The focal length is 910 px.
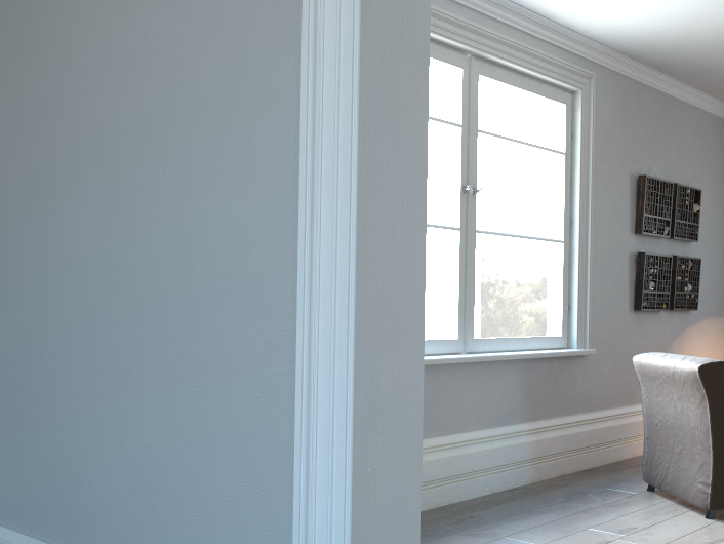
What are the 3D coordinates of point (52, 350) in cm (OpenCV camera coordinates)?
(-87, 22, 256)

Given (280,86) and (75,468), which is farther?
(75,468)

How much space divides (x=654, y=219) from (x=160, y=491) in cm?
520

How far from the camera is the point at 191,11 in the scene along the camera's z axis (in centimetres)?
218

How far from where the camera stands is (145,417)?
88.8 inches

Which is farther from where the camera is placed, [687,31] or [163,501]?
[687,31]

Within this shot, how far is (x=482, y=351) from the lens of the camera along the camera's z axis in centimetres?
514

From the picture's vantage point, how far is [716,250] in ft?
25.0

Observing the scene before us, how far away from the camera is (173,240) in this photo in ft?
7.22

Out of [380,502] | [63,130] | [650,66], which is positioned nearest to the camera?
[380,502]

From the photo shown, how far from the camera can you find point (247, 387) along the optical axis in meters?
2.00

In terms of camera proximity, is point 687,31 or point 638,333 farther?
point 638,333

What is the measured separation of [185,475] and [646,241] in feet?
16.9

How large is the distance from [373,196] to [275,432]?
549mm

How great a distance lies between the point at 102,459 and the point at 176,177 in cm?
78

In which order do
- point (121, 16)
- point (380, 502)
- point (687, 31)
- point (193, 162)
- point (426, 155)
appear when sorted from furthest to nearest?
point (687, 31) > point (121, 16) > point (193, 162) > point (426, 155) > point (380, 502)

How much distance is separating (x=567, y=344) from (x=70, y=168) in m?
4.02

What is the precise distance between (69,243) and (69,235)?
0.07ft

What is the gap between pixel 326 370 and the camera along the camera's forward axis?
1.82 m

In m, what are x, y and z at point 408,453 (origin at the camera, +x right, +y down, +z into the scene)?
(0.10, 0.38, 1.90)

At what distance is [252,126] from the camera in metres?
2.02

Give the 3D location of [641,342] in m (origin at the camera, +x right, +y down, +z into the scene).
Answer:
(2.01, 0.51, 6.55)

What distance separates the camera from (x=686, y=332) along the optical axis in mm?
7150
